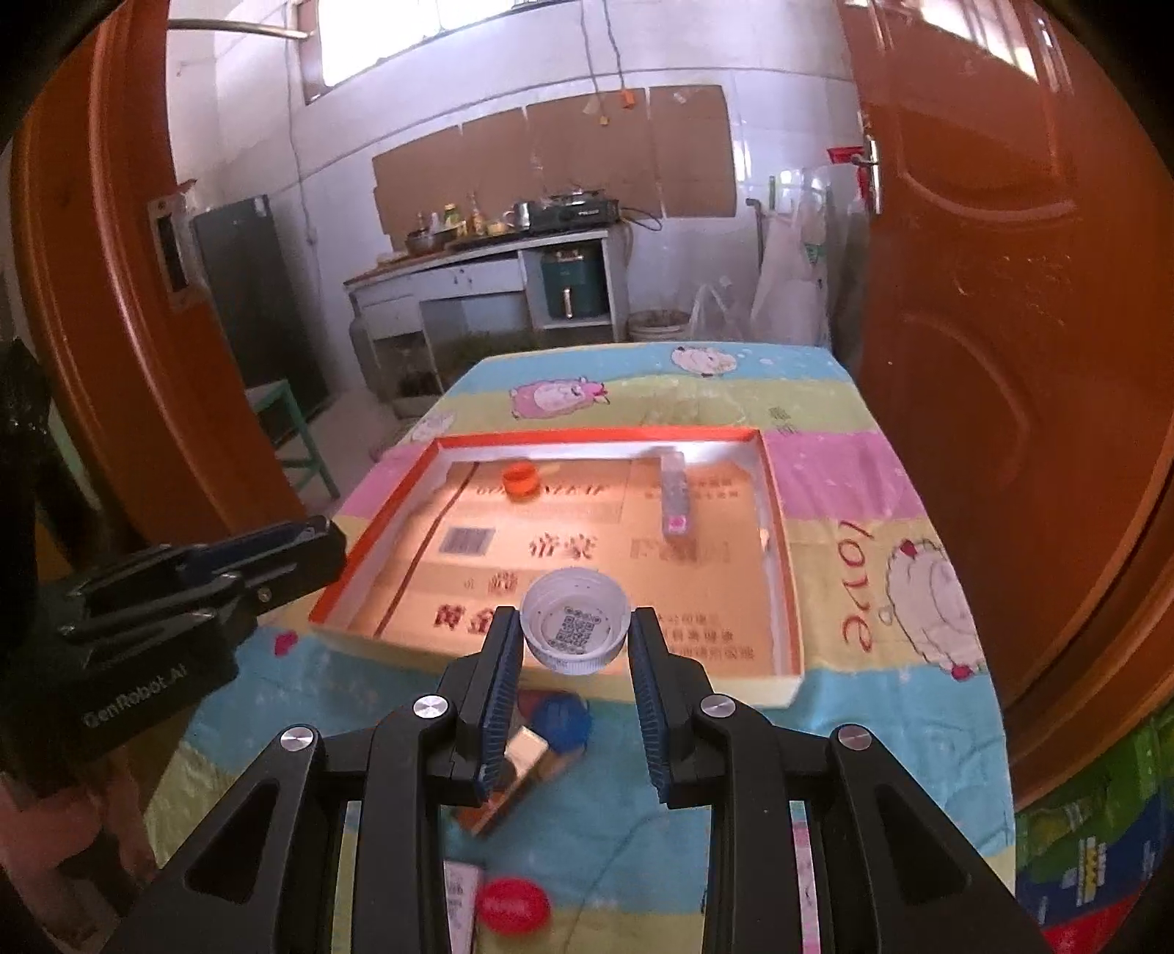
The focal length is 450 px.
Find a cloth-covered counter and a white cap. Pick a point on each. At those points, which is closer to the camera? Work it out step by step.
Cloth-covered counter: pixel (843, 704), depth ≈ 19.4 cm
White cap: pixel (574, 618), depth ≈ 12.1 cm
Comparison: 12.1 < 19.4
Closer to the camera: white cap
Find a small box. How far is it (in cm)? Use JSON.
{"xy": [513, 778], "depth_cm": 18.2}
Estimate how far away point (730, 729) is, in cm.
7.1
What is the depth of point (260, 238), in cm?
180.5
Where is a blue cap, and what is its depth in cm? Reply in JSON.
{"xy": [560, 718], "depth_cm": 20.8}
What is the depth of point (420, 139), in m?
1.635
